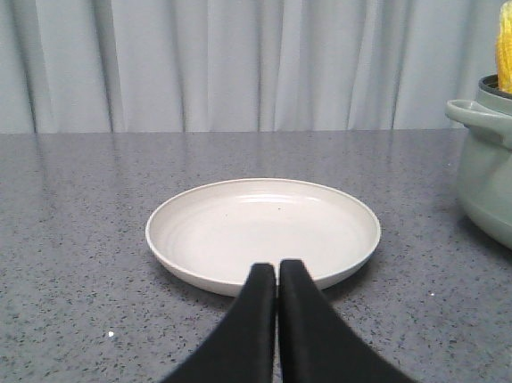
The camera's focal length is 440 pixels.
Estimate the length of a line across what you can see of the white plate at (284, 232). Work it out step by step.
Actual span ≈ 18.8 cm
Opposite edges: (149, 244), (379, 225)
Span in pixels = √((379 − 149)² + (244 − 225)²) = 231 px
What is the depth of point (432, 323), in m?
0.300
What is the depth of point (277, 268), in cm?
33.1
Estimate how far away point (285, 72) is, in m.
0.742
